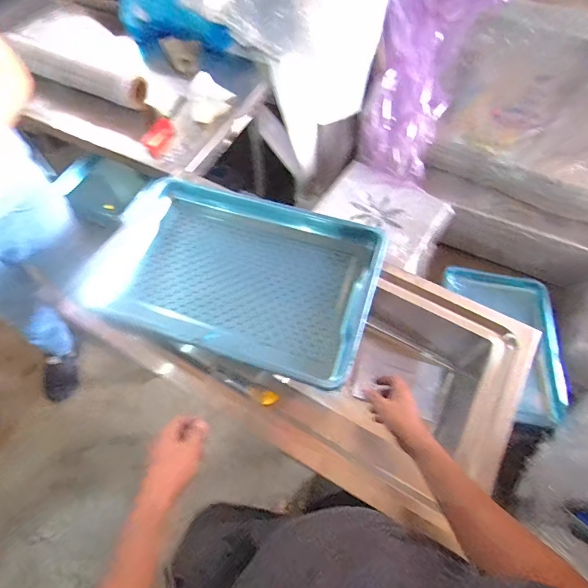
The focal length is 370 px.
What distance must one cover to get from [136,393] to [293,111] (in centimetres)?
123.5

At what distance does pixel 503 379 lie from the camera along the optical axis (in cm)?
85.0

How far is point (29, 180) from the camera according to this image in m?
0.917

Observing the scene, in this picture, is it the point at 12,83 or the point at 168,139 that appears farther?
the point at 168,139

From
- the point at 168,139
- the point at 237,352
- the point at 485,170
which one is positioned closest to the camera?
the point at 237,352

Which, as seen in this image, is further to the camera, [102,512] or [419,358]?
[102,512]

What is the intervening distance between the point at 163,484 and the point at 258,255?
568 millimetres

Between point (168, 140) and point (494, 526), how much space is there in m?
1.181

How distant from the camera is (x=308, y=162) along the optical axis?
1.503m

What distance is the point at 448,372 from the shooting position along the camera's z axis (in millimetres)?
981

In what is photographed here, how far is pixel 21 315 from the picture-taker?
1385 millimetres

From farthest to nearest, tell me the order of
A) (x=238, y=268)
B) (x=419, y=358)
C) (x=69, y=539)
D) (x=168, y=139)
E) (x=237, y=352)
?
(x=69, y=539) > (x=168, y=139) > (x=419, y=358) > (x=238, y=268) > (x=237, y=352)

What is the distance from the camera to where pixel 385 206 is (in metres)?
1.364

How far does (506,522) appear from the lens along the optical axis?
480 millimetres

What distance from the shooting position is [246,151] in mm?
1627

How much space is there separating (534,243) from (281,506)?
1.512 m

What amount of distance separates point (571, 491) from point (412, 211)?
36.58 inches

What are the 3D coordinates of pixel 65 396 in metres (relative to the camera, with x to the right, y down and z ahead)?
(-0.908, 0.408, 1.487)

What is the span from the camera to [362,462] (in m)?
0.715

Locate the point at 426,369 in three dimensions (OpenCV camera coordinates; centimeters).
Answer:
(35.1, 19.8, 98.9)

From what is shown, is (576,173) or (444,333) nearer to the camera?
(444,333)

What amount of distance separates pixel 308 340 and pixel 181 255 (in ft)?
1.235

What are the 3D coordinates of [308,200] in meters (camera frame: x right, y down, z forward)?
(0.066, -0.436, 1.752)
